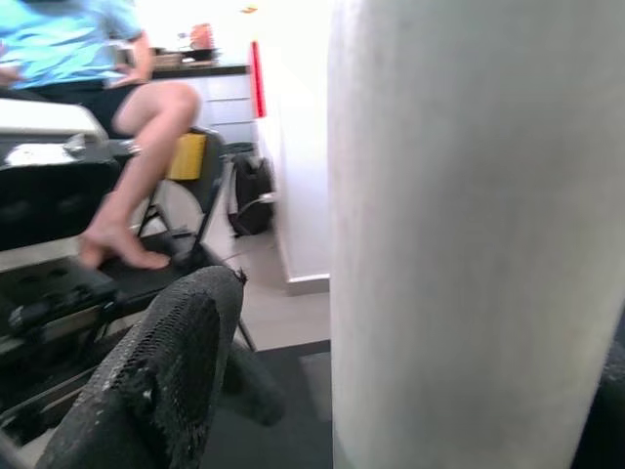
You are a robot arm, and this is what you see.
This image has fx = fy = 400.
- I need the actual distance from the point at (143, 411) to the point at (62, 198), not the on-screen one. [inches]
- 4.0in
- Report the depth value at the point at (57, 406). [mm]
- 156mm
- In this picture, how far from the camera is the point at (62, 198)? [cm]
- 13.2cm
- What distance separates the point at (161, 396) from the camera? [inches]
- 2.4in
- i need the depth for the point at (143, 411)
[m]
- 0.058m
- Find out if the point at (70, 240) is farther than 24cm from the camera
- No
